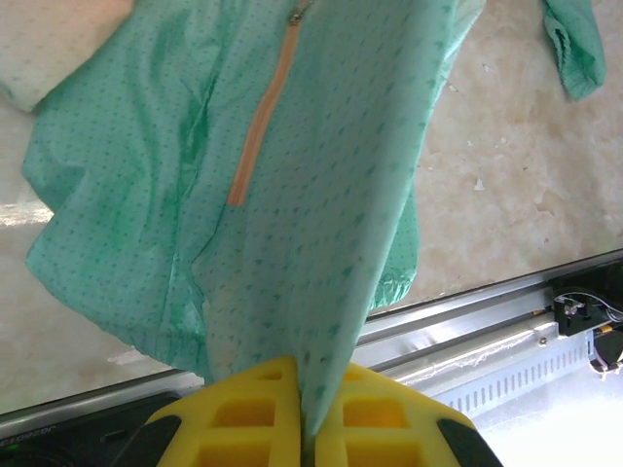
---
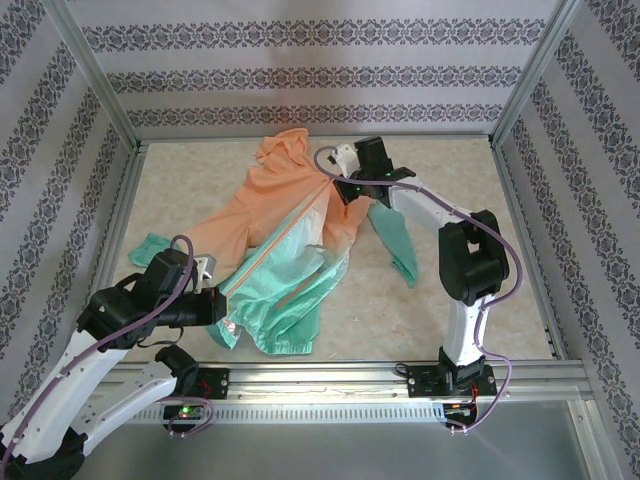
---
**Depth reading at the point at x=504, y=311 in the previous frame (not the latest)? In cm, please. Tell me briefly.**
Roughly 40.3 centimetres from the viewpoint.

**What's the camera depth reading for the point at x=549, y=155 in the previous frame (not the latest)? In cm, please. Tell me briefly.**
Maybe 41.9 centimetres.

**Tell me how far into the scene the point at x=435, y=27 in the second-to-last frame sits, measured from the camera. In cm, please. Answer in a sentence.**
The camera is 7.6 centimetres from the point at x=435, y=27 in the second-to-last frame.

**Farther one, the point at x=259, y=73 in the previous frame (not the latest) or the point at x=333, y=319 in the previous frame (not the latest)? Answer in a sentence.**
That's the point at x=259, y=73 in the previous frame (not the latest).

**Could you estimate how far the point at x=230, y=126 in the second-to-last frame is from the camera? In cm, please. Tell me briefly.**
24.3 centimetres.

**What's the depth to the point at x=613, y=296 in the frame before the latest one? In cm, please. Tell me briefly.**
44.4 centimetres from the camera.

